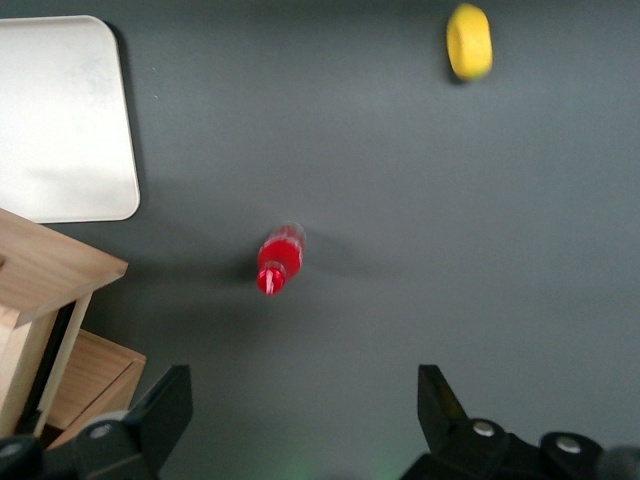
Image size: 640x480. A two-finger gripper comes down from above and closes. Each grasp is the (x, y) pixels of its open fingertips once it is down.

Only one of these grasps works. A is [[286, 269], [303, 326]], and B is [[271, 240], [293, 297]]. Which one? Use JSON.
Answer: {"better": "B", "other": "finger_hits_object"}

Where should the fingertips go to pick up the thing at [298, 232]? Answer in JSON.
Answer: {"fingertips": [[262, 242], [275, 302]]}

